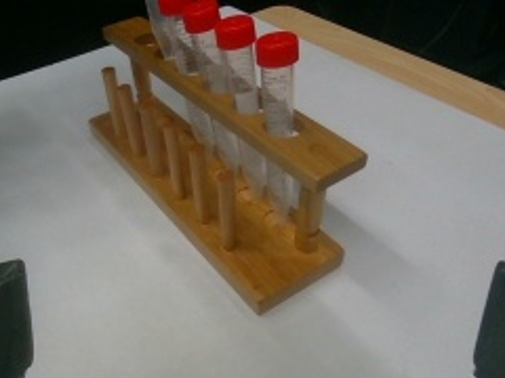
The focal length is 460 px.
- Before I pick it up, is the red cap at <276, 45> wider than 0.89 centimetres? Write 1 for yes and 0 for no.
- 1
- how far is the red cap at <276, 45> from the wooden rack at <270, 250> in real life
- 11.9 centimetres.
- From the camera's point of view, is the red cap at <276, 45> or the wooden rack at <270, 250> farther away?
- The wooden rack.
